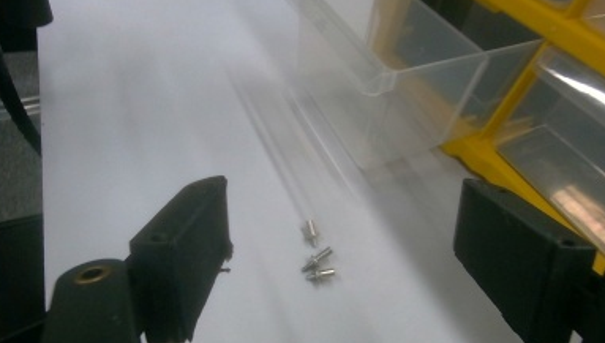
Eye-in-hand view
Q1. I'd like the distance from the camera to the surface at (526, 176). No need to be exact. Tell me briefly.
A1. It's 237 mm away.

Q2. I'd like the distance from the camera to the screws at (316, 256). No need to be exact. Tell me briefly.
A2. It's 209 mm away.

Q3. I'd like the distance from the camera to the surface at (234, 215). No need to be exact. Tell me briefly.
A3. It's 224 mm away.

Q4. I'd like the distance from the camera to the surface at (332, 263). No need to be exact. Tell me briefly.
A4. It's 210 mm away.

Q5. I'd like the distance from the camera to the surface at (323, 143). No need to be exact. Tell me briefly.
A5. It's 274 mm away.

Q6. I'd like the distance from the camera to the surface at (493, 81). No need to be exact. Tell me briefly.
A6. It's 209 mm away.

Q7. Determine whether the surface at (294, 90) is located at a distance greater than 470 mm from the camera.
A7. no

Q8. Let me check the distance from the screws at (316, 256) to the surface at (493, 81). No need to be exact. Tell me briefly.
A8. About 154 mm.

